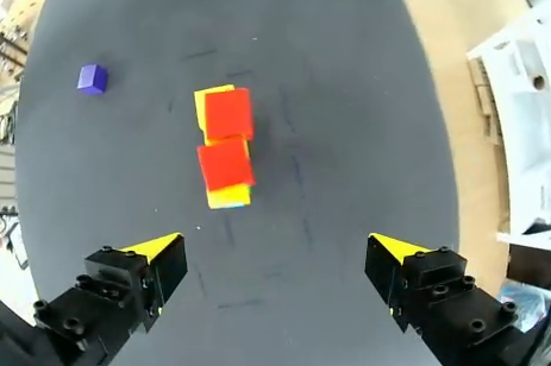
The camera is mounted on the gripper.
### A crop window starts centred on the image; to bring it closer to the purple cube at pixel (93, 77), should it slide right or left?
A: right
B: left
B

### Suppose we store range-from-camera for the square-edged red cube at pixel (225, 163) and the purple cube at pixel (93, 77). Which gets the minimum of the two ranges, the square-edged red cube at pixel (225, 163) or the purple cube at pixel (93, 77)?
A: the purple cube
B: the square-edged red cube
B

### From the camera's view, does putting your hand on the right side of the square-edged red cube at pixel (225, 163) and pushing move the square-edged red cube at pixel (225, 163) toward the purple cube at pixel (93, 77)?
A: no
B: yes
B

